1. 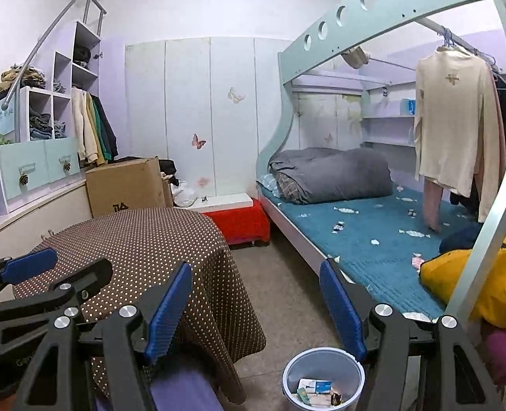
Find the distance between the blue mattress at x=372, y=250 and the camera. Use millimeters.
approximately 930 mm
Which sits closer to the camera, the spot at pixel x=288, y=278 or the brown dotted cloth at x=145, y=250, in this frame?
the brown dotted cloth at x=145, y=250
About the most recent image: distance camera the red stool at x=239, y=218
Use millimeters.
approximately 1861 mm
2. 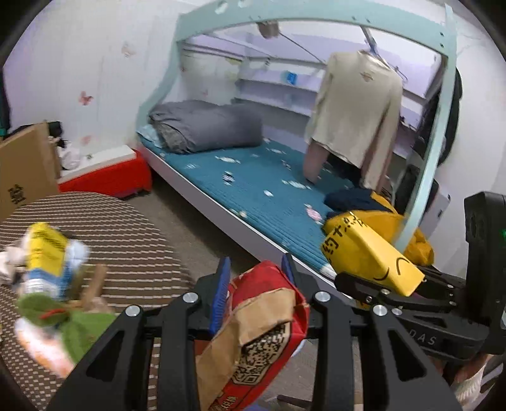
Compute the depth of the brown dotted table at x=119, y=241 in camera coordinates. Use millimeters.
approximately 237 mm
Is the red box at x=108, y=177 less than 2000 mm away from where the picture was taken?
yes
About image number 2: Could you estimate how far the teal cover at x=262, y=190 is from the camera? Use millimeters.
approximately 1026 mm
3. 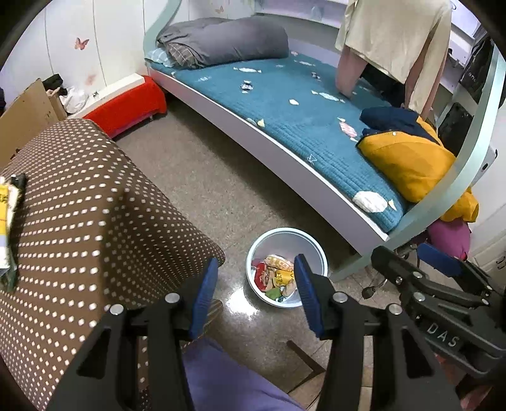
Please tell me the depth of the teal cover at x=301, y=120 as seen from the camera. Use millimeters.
approximately 644 mm
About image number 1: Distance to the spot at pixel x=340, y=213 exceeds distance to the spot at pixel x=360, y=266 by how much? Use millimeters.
approximately 578 mm
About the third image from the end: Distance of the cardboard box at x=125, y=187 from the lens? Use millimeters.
approximately 1295 mm
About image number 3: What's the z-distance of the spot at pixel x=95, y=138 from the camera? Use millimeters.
approximately 153 mm
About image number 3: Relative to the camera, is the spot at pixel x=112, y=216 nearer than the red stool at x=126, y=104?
yes
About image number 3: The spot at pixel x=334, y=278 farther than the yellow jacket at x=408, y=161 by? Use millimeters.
approximately 351 mm
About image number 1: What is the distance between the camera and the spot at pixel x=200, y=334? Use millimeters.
approximately 416 mm
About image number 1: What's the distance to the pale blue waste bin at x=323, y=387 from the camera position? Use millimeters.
approximately 640 mm
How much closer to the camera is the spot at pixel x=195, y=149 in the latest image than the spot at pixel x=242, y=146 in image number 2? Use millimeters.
442 mm
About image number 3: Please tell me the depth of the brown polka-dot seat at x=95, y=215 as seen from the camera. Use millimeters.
approximately 109 mm
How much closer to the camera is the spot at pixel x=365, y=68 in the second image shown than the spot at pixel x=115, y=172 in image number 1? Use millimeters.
632 mm
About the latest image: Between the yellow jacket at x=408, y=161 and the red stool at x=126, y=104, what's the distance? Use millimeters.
approximately 1561 mm
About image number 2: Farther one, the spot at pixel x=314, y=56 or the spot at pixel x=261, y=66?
the spot at pixel x=261, y=66
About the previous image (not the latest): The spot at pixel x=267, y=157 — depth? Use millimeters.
approximately 1489 mm
